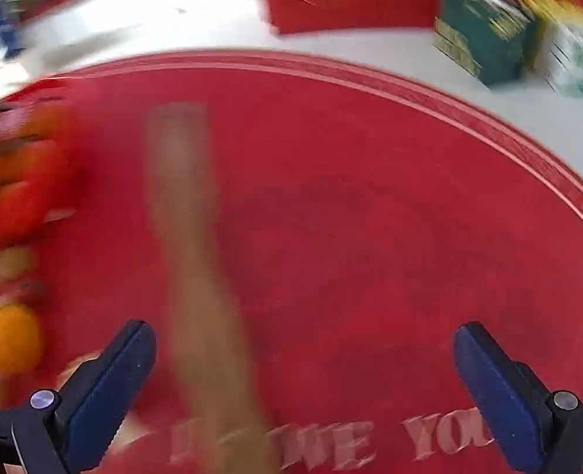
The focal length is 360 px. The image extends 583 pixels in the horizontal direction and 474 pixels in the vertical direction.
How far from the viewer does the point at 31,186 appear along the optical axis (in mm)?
203

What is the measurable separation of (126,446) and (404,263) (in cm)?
18.1

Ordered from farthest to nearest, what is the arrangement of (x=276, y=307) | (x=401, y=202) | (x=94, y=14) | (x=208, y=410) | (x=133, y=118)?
1. (x=94, y=14)
2. (x=133, y=118)
3. (x=401, y=202)
4. (x=276, y=307)
5. (x=208, y=410)

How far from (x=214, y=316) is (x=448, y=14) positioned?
1180 millimetres

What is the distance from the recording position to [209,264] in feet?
0.668

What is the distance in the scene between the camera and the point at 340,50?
1.088 m

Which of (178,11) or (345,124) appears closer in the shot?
(345,124)

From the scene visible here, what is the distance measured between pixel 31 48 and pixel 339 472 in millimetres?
1985

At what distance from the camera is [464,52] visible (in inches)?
37.20

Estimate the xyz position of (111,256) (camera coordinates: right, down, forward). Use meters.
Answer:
(-0.115, 0.014, 0.211)

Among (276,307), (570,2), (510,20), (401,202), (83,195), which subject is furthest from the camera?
(570,2)

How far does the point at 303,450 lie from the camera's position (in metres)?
0.147

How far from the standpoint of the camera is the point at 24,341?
164 millimetres

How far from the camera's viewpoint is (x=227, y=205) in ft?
0.743

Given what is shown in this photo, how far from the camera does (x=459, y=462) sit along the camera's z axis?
0.442 ft

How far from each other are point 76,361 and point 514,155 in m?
0.336

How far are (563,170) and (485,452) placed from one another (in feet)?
0.736

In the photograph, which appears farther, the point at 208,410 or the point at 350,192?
the point at 350,192

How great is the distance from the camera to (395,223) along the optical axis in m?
0.211

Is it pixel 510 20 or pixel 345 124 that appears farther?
pixel 510 20

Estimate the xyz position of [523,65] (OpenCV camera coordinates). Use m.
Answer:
(0.793, -0.578, 0.939)

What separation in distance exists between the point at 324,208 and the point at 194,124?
0.135 m

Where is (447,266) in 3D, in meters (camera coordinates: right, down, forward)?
(0.090, 0.018, 0.193)
